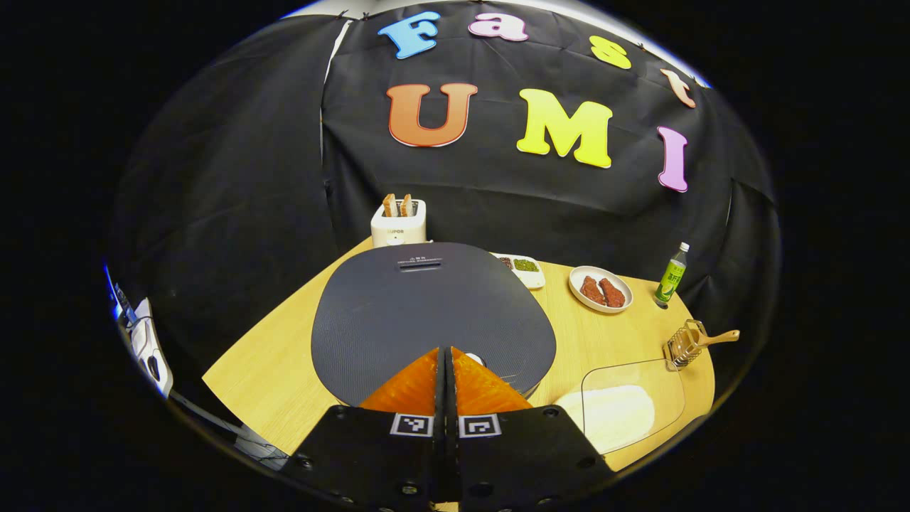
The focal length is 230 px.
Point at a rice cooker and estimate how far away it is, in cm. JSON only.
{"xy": [427, 313], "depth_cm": 18.2}
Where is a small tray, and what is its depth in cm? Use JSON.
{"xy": [522, 269], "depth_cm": 61.5}
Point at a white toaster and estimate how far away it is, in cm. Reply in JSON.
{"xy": [399, 222], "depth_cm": 47.5}
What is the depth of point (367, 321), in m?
0.169
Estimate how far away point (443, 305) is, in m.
0.191
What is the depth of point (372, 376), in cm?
12.7
